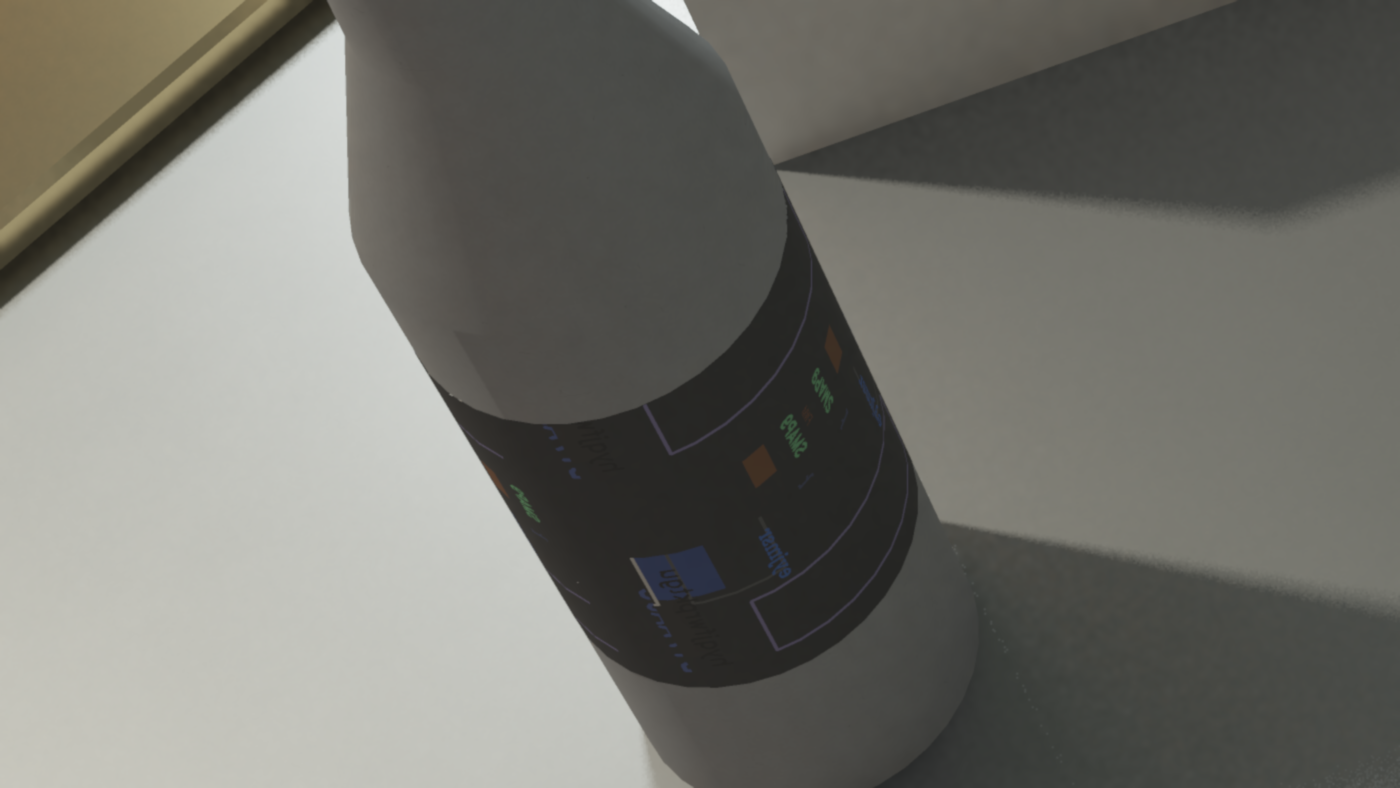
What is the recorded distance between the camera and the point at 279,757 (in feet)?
2.574

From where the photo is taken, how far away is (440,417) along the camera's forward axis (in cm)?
81.7

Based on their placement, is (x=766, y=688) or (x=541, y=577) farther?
(x=541, y=577)

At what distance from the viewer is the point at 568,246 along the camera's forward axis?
2.075 ft

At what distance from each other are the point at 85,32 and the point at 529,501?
0.235 metres

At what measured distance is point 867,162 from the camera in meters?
0.821

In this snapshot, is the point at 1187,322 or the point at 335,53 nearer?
the point at 1187,322

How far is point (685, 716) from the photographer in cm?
72.8

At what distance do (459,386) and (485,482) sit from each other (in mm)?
145

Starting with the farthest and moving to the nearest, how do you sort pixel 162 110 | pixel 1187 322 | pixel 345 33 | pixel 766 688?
pixel 162 110 > pixel 1187 322 > pixel 766 688 > pixel 345 33

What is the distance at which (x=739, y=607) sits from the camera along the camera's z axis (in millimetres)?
699

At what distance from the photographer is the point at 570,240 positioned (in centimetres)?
63.2

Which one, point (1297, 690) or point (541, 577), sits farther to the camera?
point (541, 577)

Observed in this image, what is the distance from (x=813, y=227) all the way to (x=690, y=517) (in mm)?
147

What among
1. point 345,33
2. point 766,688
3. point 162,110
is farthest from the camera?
point 162,110

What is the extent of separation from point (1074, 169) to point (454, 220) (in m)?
0.202

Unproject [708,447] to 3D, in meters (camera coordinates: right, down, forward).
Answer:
(0.001, 0.008, 0.668)

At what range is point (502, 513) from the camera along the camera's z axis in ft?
2.626

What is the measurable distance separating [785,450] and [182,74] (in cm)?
23.3

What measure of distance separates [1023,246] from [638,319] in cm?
17.1

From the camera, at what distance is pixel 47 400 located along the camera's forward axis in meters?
0.847

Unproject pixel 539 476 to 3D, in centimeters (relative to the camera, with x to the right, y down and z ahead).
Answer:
(-2.4, 1.2, 67.4)

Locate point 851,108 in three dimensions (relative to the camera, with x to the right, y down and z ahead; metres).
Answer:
(0.027, -0.051, 0.820)
